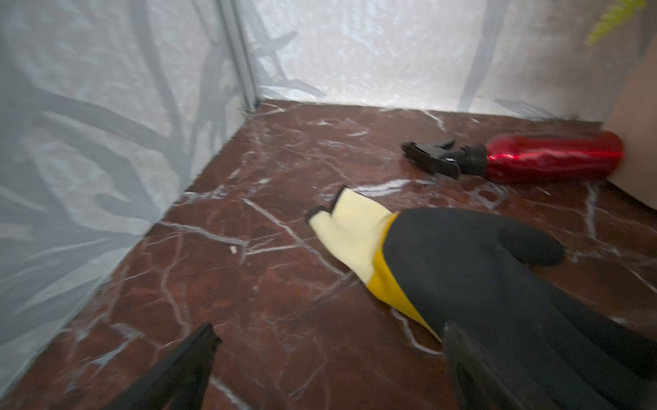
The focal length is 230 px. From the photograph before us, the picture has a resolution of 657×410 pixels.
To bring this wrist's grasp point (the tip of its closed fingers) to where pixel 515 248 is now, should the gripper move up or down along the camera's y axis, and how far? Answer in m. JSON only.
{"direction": "up", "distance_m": 0.019}

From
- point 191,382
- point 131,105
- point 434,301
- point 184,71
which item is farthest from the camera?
point 184,71

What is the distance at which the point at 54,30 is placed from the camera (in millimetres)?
198

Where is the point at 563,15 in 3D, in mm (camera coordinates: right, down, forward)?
(305, -228, 296)

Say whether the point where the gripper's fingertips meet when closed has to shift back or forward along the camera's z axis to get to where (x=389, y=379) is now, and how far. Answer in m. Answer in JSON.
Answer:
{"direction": "forward", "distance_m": 0.052}

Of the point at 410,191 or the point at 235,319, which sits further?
the point at 410,191

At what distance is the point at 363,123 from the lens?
0.353 m

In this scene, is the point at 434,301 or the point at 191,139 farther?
the point at 191,139

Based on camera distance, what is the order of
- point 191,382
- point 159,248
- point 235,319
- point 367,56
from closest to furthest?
point 191,382 → point 235,319 → point 159,248 → point 367,56

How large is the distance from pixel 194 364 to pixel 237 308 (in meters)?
0.107

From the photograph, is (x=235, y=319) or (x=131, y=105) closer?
(x=235, y=319)

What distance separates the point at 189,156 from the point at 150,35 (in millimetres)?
143

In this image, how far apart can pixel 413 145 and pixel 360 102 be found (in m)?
0.195

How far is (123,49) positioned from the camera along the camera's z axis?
0.250m

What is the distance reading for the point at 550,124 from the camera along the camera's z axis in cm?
32.7

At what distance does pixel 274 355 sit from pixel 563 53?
0.494m

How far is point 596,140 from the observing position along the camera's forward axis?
8.83 inches

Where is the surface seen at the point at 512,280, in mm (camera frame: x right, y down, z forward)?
(123, 47, 152)

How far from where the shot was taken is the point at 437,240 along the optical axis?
178 millimetres

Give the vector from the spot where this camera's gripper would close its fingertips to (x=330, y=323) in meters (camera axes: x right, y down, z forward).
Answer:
(0.003, 0.032, 0.075)

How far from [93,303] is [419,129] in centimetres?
39.8

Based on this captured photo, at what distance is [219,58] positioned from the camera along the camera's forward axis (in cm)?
38.2

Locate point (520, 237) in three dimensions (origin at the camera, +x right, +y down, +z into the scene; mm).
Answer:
(149, 24, 178)

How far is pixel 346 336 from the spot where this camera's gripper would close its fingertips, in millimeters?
79

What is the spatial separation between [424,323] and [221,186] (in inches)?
9.66

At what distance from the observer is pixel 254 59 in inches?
16.53

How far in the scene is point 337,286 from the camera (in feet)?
0.617
